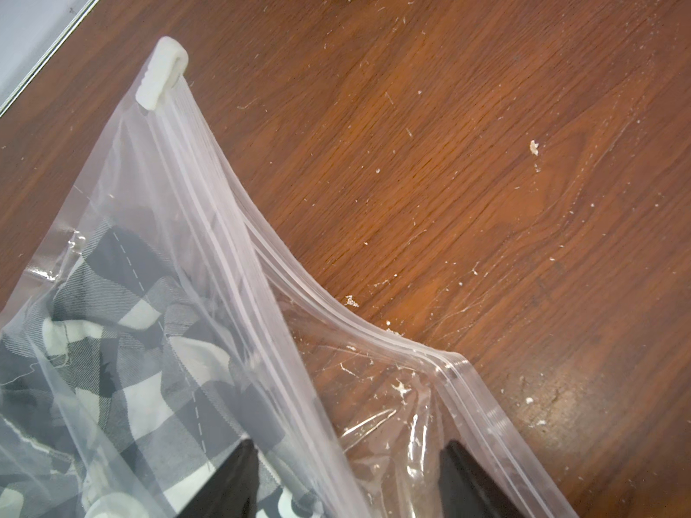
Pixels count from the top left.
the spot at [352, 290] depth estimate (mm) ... 209
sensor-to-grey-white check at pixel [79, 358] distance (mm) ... 212
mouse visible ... NO
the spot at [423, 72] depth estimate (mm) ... 223
